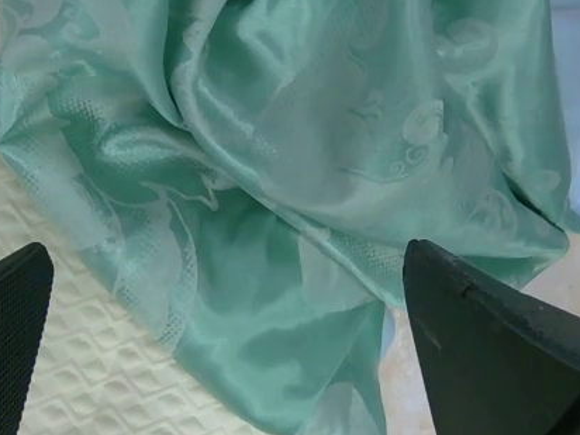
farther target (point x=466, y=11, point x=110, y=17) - Point x=466, y=11
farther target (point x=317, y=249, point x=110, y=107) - Point x=317, y=249
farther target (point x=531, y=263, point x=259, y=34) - Point x=531, y=263
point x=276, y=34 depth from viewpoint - 27 cm
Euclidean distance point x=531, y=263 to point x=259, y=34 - 21 cm
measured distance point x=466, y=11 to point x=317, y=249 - 13 cm
